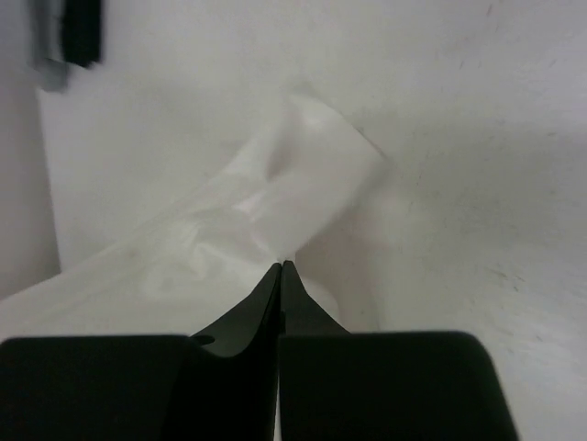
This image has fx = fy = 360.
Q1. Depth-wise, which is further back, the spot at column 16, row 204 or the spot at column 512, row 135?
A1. the spot at column 16, row 204

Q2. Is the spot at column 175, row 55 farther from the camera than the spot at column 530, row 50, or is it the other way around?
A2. the spot at column 175, row 55

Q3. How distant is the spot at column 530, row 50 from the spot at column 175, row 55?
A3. 259 mm

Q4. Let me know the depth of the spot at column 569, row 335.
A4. 159 mm

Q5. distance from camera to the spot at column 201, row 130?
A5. 296 mm

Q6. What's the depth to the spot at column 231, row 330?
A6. 82 mm

